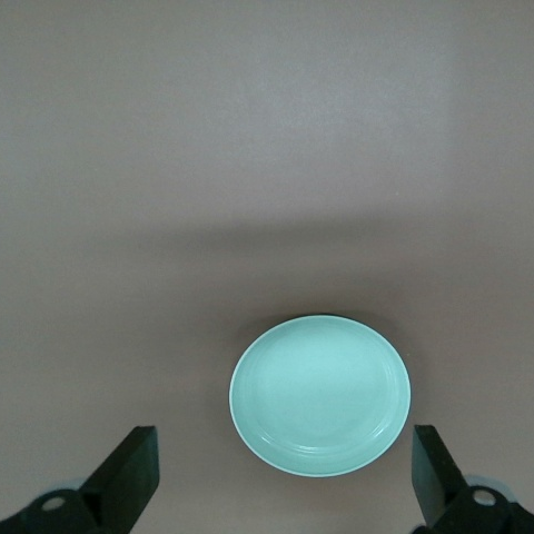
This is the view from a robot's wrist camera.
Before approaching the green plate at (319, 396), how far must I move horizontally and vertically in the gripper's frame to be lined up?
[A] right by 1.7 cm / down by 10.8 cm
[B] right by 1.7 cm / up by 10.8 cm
[A]
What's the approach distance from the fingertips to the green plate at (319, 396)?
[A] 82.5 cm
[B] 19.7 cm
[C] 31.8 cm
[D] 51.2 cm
[C]
